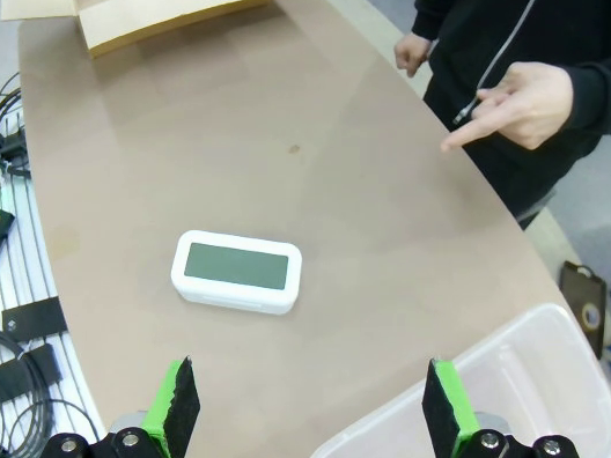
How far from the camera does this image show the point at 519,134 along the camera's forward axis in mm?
385

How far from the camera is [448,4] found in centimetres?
68.5

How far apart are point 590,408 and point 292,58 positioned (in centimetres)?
66.7

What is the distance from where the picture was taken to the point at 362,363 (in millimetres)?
452

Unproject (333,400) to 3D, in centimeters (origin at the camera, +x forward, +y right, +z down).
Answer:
(43.0, 3.2, 18.6)

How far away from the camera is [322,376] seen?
44.1cm

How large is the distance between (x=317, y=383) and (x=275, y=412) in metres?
0.055

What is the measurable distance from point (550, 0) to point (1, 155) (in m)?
0.962

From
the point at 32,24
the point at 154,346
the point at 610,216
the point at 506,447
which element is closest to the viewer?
the point at 506,447

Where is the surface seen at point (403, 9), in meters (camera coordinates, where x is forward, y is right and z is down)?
(2.223, 0.588, -1.301)

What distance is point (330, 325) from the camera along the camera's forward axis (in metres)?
0.468

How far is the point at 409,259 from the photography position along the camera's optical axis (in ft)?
1.696

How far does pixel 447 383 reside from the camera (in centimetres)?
11.5

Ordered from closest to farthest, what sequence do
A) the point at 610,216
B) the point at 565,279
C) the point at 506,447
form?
the point at 506,447 < the point at 565,279 < the point at 610,216

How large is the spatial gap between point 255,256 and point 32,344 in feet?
1.328

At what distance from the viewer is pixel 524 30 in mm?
515

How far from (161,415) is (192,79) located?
1.990ft

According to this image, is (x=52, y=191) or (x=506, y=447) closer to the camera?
(x=506, y=447)

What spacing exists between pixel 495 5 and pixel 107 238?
651 mm

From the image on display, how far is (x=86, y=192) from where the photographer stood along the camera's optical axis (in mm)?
510

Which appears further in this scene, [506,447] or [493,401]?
[493,401]

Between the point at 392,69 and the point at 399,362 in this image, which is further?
the point at 392,69

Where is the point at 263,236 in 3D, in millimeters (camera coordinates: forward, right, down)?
(510, -51, 9)
